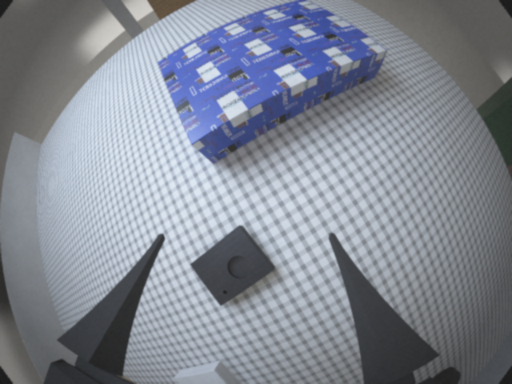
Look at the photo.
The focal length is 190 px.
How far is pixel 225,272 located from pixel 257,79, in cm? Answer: 18.7 cm
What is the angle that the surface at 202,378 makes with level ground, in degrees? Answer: 0 degrees
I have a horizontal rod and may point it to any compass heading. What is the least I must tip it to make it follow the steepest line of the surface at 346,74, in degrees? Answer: 90 degrees
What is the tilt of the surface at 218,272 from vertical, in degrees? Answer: 90 degrees
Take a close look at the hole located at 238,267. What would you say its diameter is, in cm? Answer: 2.2 cm
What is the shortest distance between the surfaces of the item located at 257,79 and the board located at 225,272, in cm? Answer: 7.6 cm
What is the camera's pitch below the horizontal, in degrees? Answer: 75 degrees
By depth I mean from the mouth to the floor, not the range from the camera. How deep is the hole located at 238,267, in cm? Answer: 0.5 cm
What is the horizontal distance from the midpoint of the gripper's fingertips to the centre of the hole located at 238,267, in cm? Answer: 3.5 cm
